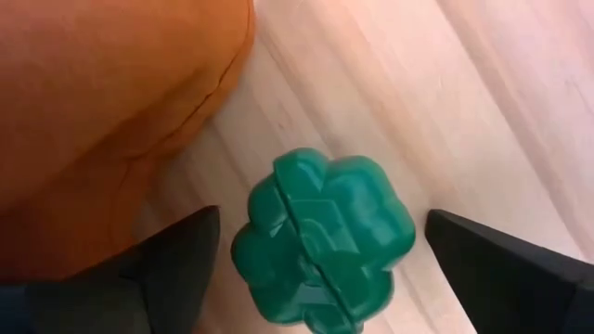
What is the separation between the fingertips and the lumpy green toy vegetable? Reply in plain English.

Straight-line range from the fingertips to the lumpy green toy vegetable: 4 cm.

